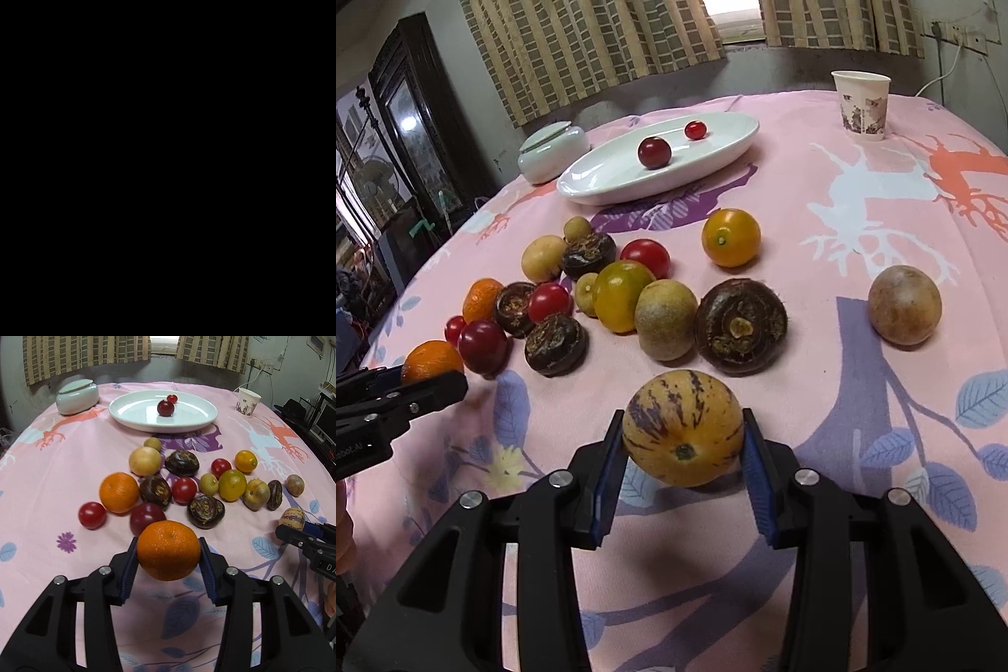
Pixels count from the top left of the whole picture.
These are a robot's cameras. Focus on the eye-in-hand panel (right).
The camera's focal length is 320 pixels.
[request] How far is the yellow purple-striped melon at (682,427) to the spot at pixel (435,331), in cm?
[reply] 33.6 cm
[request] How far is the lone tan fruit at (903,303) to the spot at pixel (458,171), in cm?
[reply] 175.9 cm
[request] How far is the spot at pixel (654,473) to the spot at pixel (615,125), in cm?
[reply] 72.1 cm
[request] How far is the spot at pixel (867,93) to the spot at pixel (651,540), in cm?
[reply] 42.6 cm
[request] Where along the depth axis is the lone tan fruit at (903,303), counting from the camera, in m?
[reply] 0.115 m
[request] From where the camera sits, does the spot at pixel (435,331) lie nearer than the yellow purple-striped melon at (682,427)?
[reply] no
